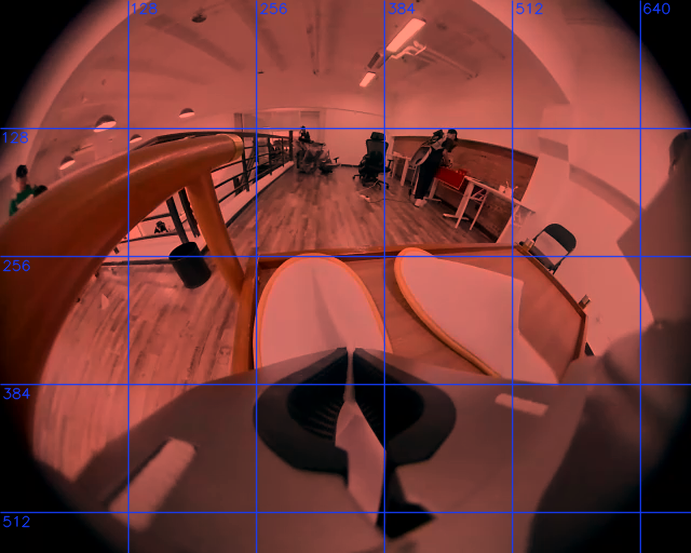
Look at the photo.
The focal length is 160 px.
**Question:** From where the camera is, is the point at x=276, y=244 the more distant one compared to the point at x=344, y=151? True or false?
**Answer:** false

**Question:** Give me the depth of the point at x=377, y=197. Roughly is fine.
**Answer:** 9 feet

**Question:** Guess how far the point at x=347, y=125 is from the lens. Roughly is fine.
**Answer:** 14 feet

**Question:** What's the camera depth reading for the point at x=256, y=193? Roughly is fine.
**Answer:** 7 feet

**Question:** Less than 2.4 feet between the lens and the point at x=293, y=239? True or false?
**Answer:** false

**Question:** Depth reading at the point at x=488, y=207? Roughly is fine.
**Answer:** 7 feet

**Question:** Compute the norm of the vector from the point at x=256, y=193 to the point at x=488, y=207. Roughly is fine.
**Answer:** 12 feet

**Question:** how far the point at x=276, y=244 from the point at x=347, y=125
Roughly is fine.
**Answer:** 18 feet

